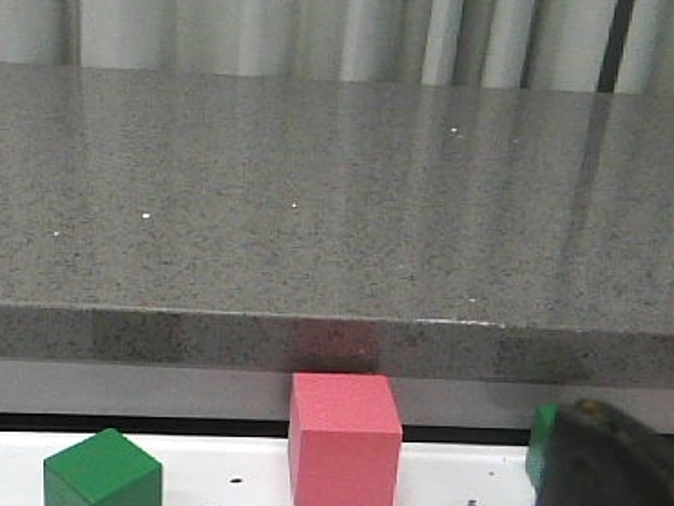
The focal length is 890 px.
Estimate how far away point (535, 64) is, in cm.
114.3
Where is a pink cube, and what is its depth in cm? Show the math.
Location: (343, 414)
Edge pixels: (288, 443), (399, 443)
Apparent size = 399 - 288 = 111 px
Physical size: about 6.5 cm
Distance from the camera = focal length * physical size / apparent size = 890 * 6.5 / 111 = 52.1 cm
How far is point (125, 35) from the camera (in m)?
1.085
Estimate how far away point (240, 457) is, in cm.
57.7
